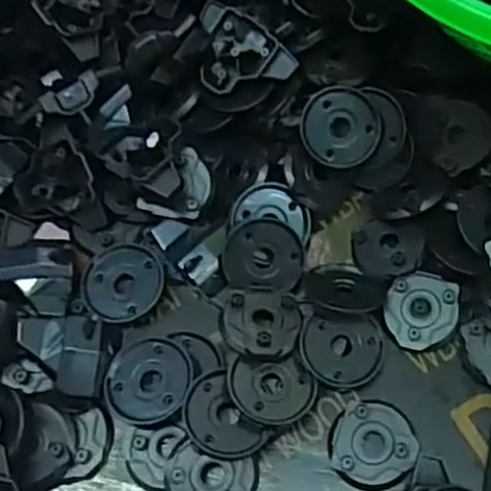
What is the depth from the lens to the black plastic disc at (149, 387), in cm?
35.1
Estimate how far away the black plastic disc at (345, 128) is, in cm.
38.7
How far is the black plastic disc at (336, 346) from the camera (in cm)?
36.0
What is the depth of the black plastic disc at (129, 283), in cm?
37.7
